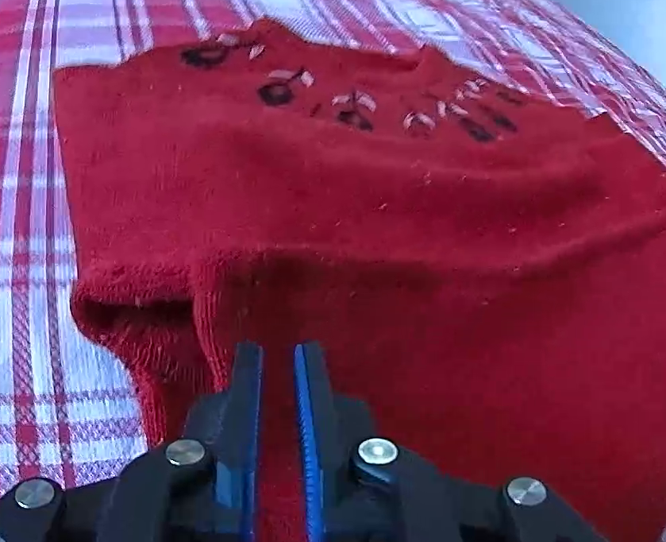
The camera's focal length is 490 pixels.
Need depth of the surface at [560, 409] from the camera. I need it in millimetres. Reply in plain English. The surface at [560, 409] sits 176 millimetres from the camera.
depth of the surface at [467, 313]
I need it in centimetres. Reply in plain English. The surface at [467, 313] lies at roughly 18.5 centimetres from the camera.
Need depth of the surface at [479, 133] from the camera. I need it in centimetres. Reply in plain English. The surface at [479, 133] lies at roughly 30.6 centimetres from the camera.
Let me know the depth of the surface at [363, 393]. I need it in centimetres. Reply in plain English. From where the picture was taken, the surface at [363, 393] is about 15.1 centimetres away.
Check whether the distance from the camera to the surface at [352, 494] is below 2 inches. no
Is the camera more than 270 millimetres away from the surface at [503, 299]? no
